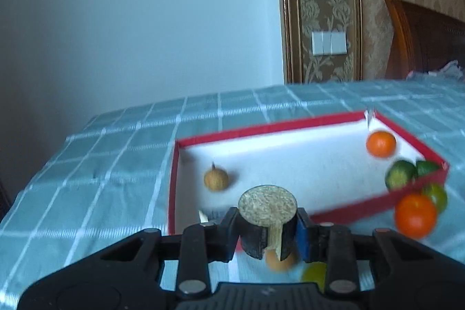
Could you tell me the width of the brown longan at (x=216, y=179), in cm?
It measures about 3 cm.
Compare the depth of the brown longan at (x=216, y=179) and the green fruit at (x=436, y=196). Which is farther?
The brown longan is the more distant one.
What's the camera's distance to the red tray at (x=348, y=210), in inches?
Roughly 9 in from the viewpoint.
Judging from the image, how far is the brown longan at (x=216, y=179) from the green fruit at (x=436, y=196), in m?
Just about 0.24 m.
